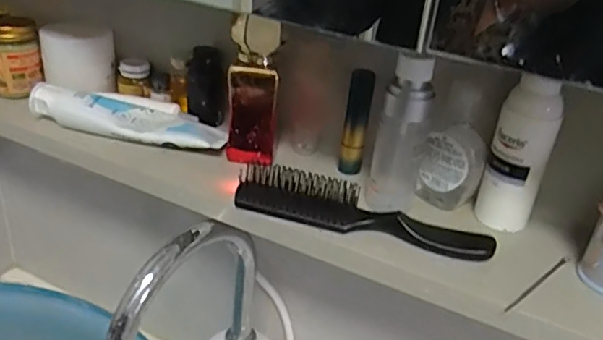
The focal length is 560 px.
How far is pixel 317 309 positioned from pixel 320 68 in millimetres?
239

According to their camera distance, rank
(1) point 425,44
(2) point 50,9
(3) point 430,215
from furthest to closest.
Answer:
(2) point 50,9
(3) point 430,215
(1) point 425,44

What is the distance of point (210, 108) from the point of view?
0.47 m

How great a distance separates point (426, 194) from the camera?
40.5 cm

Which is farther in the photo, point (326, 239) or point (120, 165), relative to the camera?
point (120, 165)

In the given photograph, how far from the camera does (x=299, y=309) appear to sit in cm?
54.8

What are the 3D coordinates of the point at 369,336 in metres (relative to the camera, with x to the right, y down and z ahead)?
(0.065, 0.160, 0.541)

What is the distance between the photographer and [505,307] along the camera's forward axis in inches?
12.36

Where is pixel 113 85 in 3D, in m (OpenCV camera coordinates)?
(-0.169, -0.075, 0.504)

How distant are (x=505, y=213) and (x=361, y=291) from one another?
0.17 metres

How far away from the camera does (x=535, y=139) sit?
34.9 centimetres

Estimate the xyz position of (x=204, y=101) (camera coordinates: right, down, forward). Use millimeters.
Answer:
(-83, -58, 480)

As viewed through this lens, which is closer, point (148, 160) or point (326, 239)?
point (326, 239)

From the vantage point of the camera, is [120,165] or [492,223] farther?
[120,165]

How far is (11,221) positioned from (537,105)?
1.999 ft

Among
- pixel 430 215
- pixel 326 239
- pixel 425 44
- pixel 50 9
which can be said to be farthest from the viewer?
pixel 50 9

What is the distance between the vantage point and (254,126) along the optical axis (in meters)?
0.42

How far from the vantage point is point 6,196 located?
0.67m

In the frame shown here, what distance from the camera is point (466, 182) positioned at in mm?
388

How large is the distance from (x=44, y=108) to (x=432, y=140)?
0.30 meters

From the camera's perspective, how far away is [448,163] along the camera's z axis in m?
0.38

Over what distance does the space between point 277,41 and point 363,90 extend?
0.234 feet

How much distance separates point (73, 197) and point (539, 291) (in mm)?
563
